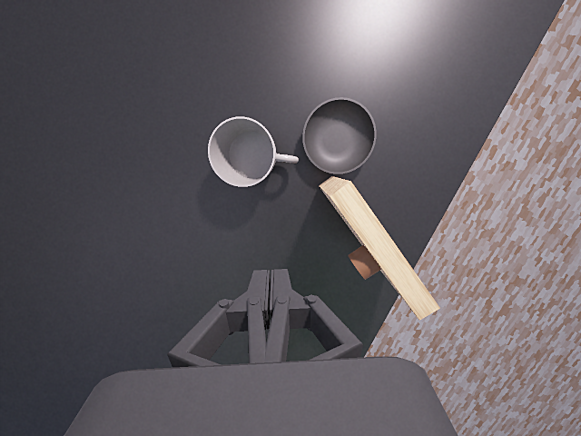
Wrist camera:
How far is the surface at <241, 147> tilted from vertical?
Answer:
90 degrees
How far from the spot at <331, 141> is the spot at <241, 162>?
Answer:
0.157m
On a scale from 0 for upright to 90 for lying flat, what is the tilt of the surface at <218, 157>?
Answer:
5 degrees
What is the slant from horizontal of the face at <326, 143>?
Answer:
0 degrees
